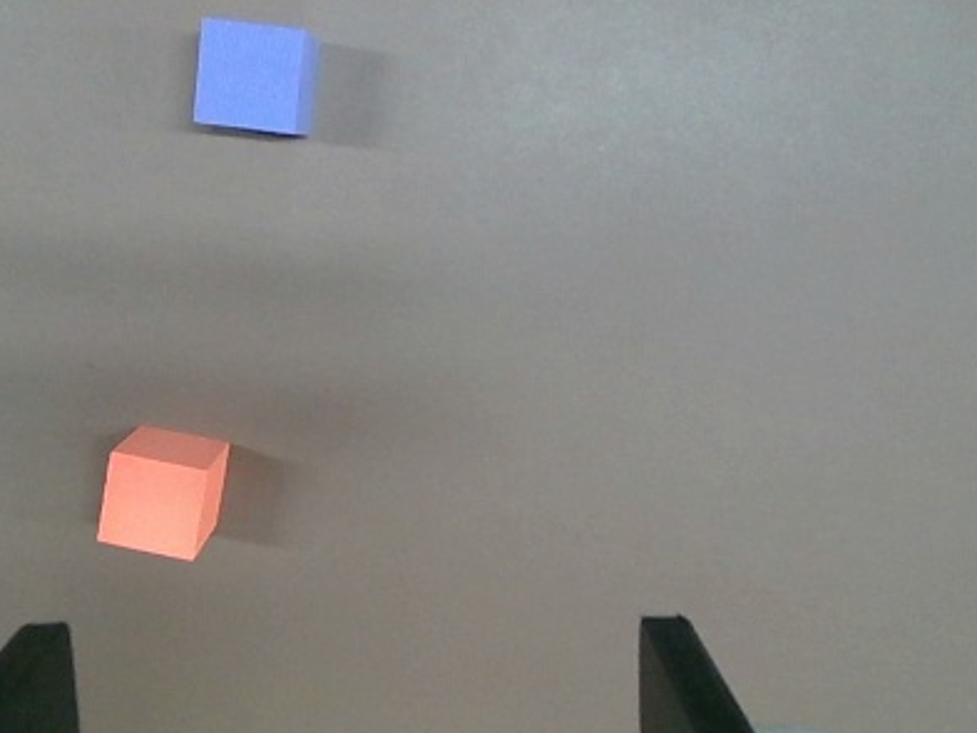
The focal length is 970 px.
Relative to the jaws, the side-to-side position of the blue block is eight centimetres to the left.
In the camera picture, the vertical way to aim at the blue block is up.
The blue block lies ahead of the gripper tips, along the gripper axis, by forty-one centimetres.
